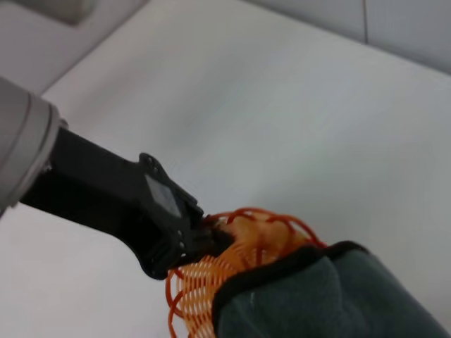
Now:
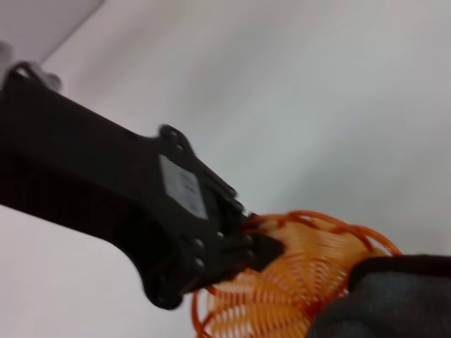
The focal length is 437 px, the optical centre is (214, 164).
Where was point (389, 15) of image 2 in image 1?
[346, 72]
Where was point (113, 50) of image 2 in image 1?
[102, 94]
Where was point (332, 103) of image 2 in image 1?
[300, 147]
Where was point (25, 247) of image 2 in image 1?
[17, 278]
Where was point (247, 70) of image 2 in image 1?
[226, 116]
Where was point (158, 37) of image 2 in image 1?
[145, 84]
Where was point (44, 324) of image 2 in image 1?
out of view
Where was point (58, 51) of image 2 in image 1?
[49, 93]
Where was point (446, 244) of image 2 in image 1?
[396, 269]
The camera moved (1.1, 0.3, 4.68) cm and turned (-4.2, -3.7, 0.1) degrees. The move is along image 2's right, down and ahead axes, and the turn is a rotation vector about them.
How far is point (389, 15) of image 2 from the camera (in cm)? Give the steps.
Match in image 1: (346, 72)
Lens distortion: small
Without the rotation = (346, 72) rotated by (4.2, 3.7, -0.1) degrees = (380, 35)
Parallax in y = 35 − 15 = 20 px
Pixels from centre = 35 − 164 = -129 px
Depth = (focal length × move down − pixels from centre × move ahead) / parallax = (437 × 0.3 − (-129) × 4.68) / 20 = (131.1 − (-603.72)) / 20 = 734.82 / 20 = 36.7 cm
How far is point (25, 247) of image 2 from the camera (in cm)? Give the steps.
Match in image 1: (17, 278)
Lens distortion: small
Without the rotation = (17, 278) rotated by (4.2, 3.7, -0.1) degrees = (53, 242)
Parallax in x = 53 − 25 = 28 px
Pixels from centre = 53 − 214 = -161 px
Depth = (focal length × move right − pixels from centre × move ahead) / parallax = (437 × 1.1 − (-161) × 4.68) / 28 = (480.7 − (-753.48)) / 28 = 1234.18 / 28 = 44.1 cm
